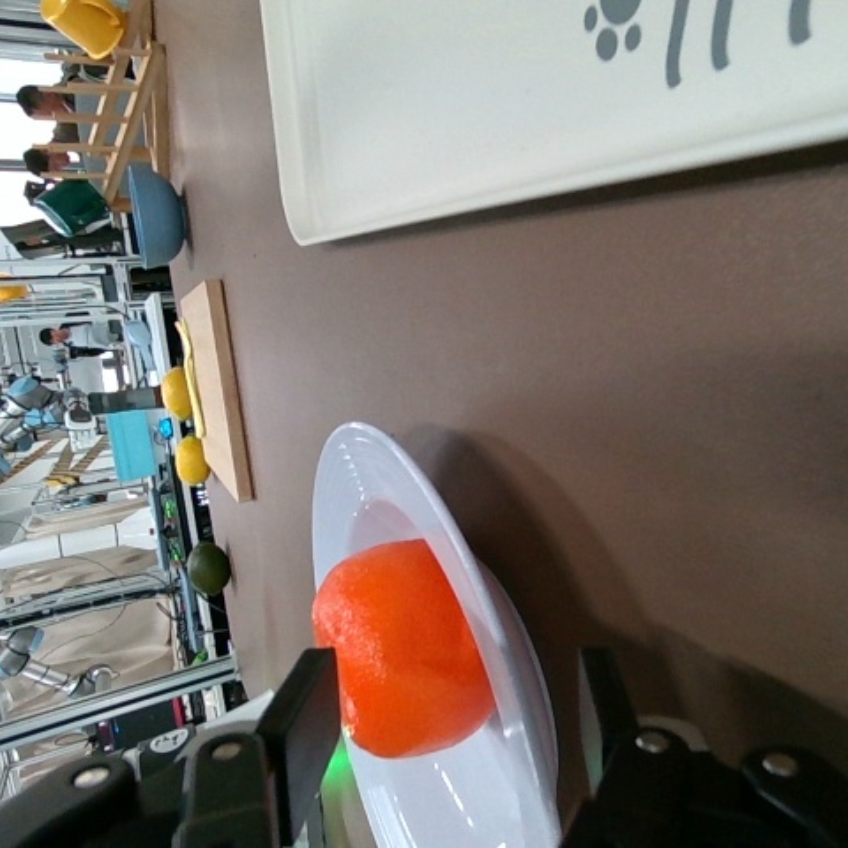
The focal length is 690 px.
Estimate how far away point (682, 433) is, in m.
0.152
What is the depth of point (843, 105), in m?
0.105
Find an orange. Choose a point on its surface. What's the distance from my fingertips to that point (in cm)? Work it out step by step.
Where the fingertips would meet: at (457, 675), depth ≈ 16.4 cm
Orange: at (417, 696), depth ≈ 21.1 cm
Forward = object depth - fingertip depth = 21.1 - 16.4 = 4.7 cm
Right of the fingertips ≈ -1.5 cm
Down from the fingertips ≈ 2.4 cm
Distance = √(forward² + right² + down²) = √(4.7² + (-1.5)² + 2.4²) = 5.5 cm
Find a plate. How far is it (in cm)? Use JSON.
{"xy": [481, 794], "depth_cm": 26.5}
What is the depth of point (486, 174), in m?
0.204
